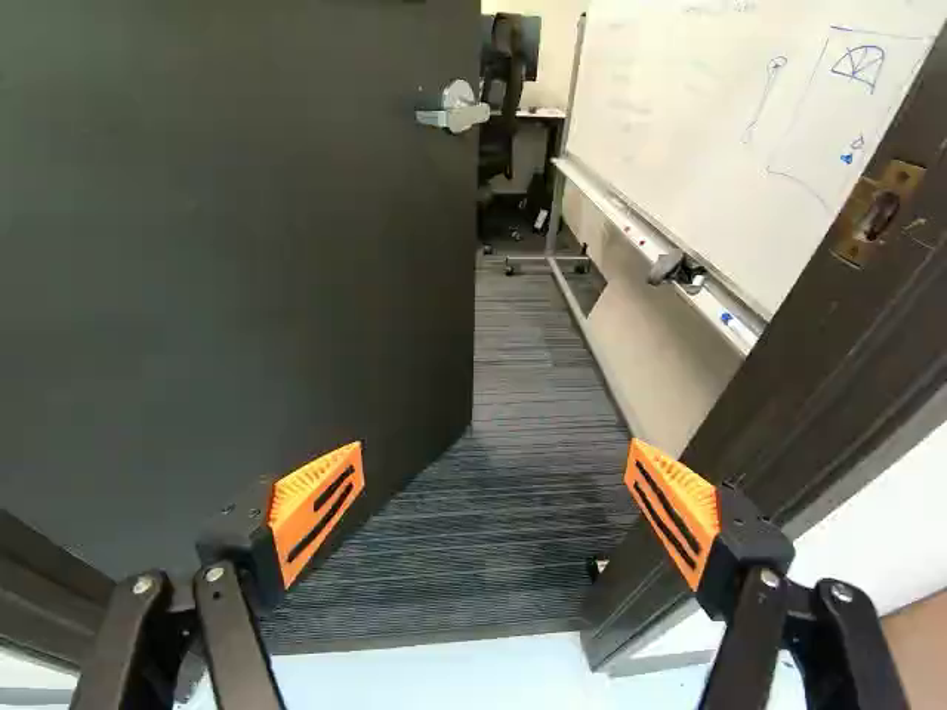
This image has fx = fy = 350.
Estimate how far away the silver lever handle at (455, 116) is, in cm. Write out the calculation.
True size: about 7.5 cm
Edge pixels: (441, 99), (466, 129)
Apparent size = sqrt((466 - 441)^2 + (129 - 99)^2) = 39 px
Depth = focal length * true size / apparent size = 350 * 7.5 / 39 = 67.3 cm
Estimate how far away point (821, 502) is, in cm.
30.4
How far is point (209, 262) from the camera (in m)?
0.484
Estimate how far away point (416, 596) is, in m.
0.937
